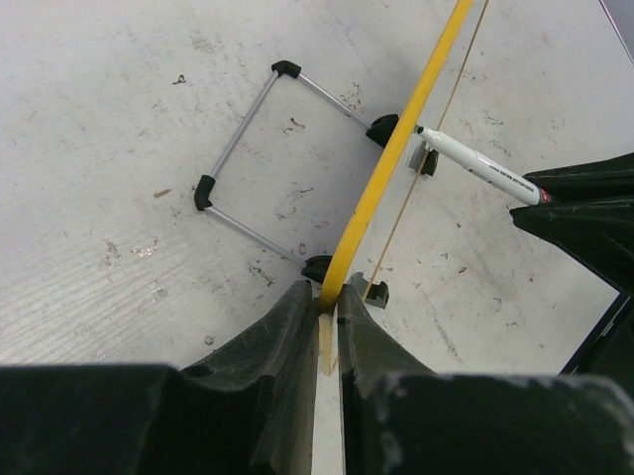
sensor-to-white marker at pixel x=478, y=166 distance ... 199 millimeters
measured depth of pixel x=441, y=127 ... 440 millimeters
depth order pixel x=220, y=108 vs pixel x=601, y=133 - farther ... Pixel x=601, y=133
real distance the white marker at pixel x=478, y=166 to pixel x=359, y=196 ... 187 millimeters
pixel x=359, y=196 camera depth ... 382 millimeters
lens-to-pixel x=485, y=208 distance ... 441 millimeters
